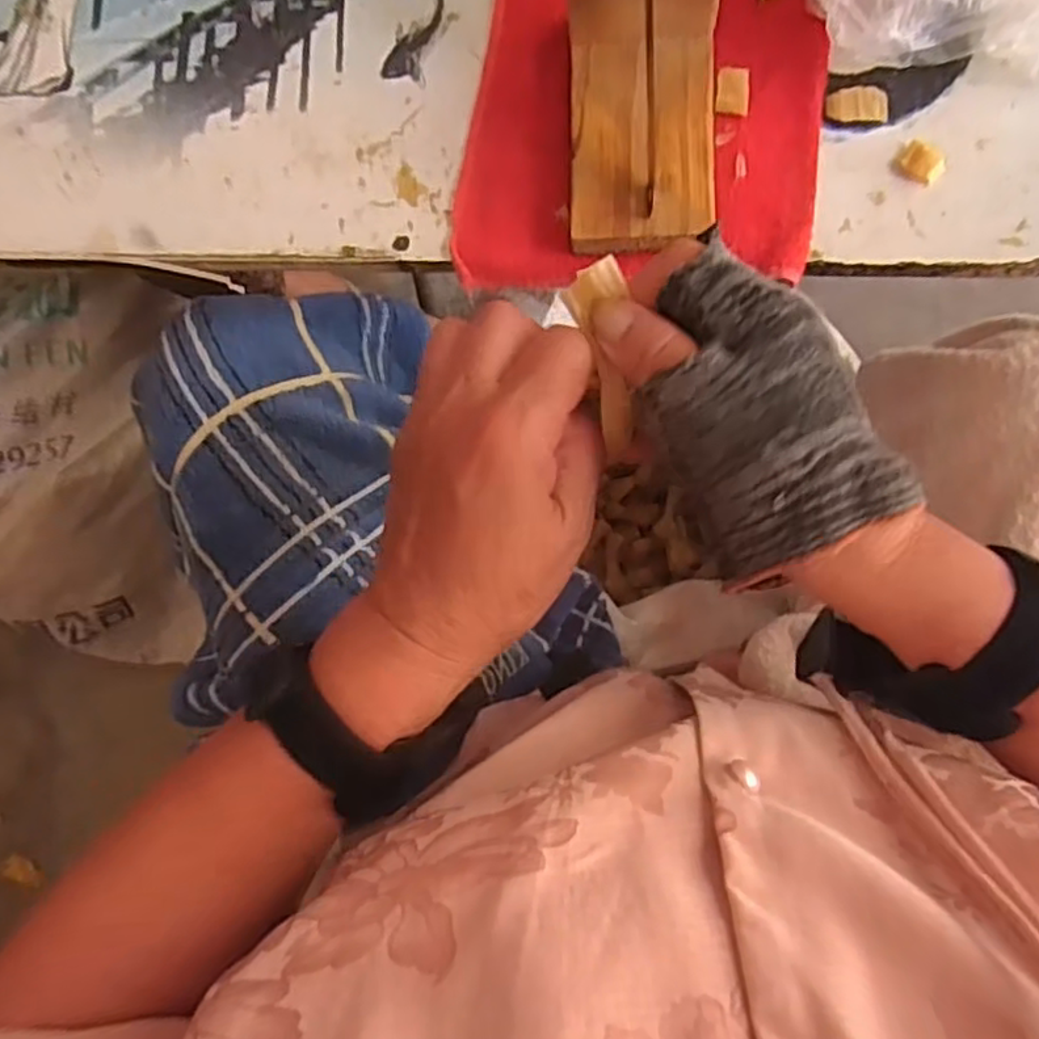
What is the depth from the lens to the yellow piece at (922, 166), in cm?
34.3
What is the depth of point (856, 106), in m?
0.346
